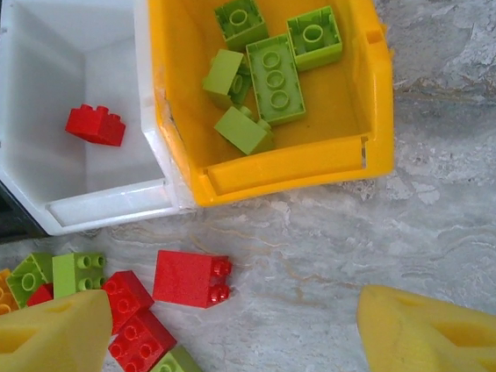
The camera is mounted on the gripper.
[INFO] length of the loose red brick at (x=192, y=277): 0.049 m
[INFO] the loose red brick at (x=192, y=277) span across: 0.032 m
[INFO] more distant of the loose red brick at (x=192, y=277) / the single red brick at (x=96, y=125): The single red brick
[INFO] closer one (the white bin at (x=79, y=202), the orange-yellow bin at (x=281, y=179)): The orange-yellow bin
